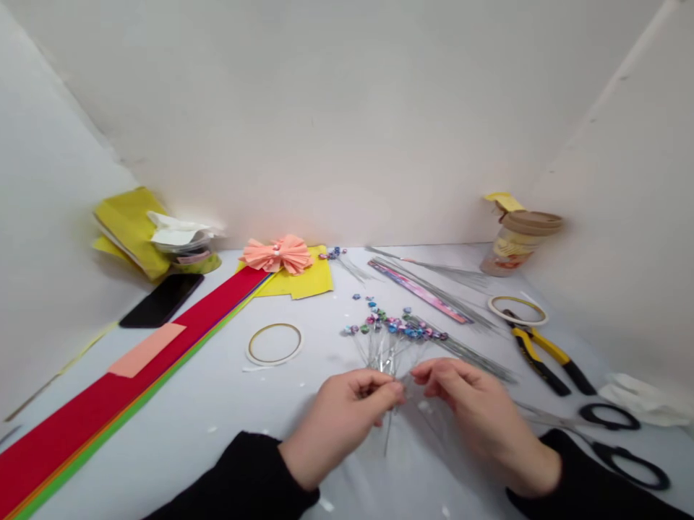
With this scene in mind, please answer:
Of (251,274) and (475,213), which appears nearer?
(251,274)

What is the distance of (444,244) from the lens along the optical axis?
62.2cm

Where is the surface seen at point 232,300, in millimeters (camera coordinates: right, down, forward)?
(-216, 104, 433)

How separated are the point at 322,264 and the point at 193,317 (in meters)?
0.28

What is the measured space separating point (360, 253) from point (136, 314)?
0.47 metres

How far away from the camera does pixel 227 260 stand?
563mm

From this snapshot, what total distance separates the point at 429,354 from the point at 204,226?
1.868 ft

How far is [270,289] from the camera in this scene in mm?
466

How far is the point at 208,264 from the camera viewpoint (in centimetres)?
51.8

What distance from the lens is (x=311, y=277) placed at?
49.4 cm

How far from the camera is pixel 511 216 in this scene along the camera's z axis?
414 mm

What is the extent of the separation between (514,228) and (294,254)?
433 mm

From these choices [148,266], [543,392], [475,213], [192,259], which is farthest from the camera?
[475,213]

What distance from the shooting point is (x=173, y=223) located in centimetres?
51.3

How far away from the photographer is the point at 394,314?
1.323ft

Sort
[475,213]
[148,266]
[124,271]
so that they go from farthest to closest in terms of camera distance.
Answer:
[475,213], [148,266], [124,271]

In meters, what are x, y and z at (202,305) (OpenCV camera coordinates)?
(-0.265, 0.110, 0.417)

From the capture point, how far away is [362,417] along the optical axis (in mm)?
208

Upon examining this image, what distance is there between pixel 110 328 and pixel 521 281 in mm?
785

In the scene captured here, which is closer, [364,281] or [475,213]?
[364,281]

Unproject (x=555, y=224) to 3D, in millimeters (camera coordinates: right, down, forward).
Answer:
(353, -79, 382)

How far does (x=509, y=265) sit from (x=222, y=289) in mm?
583

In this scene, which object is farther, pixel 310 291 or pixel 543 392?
pixel 310 291
